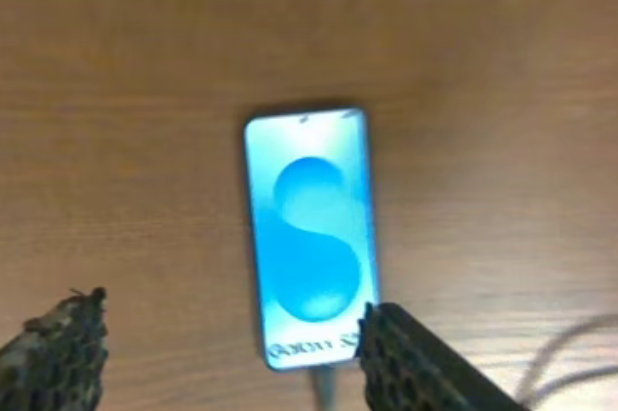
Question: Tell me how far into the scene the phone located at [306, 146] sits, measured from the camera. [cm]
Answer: about 33.1 cm

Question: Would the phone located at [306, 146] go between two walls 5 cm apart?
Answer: no

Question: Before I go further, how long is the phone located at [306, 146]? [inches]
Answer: about 6.2 in

